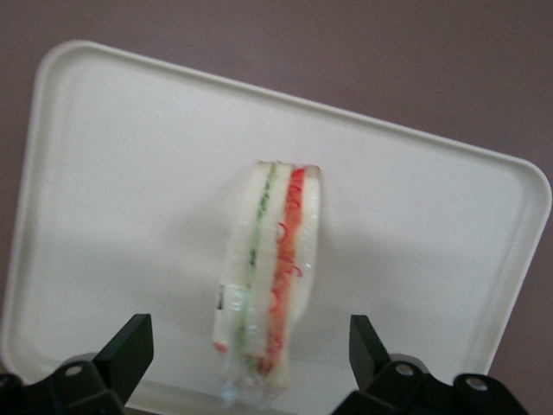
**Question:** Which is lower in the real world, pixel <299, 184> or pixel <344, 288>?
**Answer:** Pixel <344, 288>.

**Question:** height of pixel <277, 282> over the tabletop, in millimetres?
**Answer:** 54 millimeters.

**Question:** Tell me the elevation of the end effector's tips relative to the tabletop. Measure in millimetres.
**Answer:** 100 millimeters.

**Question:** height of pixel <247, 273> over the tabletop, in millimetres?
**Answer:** 53 millimeters.

